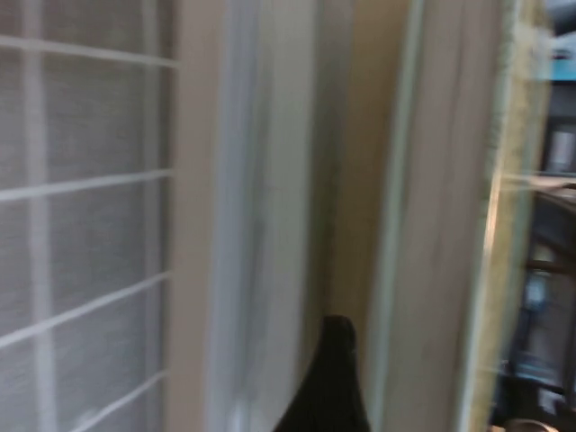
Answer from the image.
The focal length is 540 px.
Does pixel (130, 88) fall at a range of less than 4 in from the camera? no
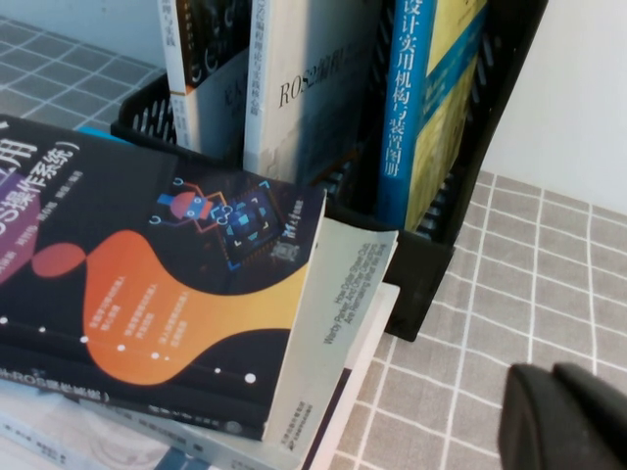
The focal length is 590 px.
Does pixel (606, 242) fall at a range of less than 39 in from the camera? yes
